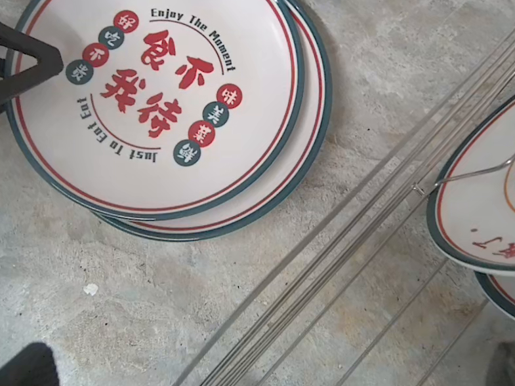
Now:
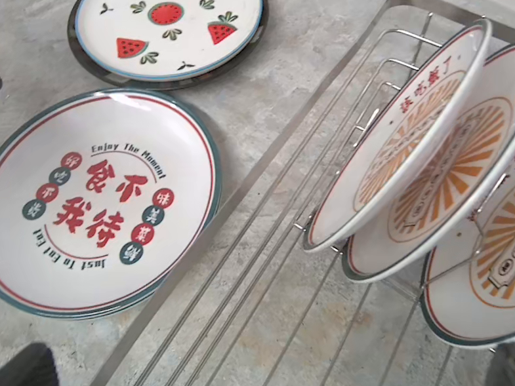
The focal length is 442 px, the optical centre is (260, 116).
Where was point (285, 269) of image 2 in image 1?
[392, 232]
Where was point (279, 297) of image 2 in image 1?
[375, 261]
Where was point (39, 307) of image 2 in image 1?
[112, 213]
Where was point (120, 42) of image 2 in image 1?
out of view
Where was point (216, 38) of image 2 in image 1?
out of view
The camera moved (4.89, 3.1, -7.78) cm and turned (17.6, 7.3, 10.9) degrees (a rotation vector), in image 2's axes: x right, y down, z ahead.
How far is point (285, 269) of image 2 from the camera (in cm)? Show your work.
Match in image 1: (392, 232)
Lens distortion: small, but non-square pixels can throw off triangulation
Estimated depth ≈ 34.8 cm
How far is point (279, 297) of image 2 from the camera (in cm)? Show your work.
Match in image 1: (375, 261)
Lens distortion: small, but non-square pixels can throw off triangulation
Estimated depth ≈ 33.5 cm
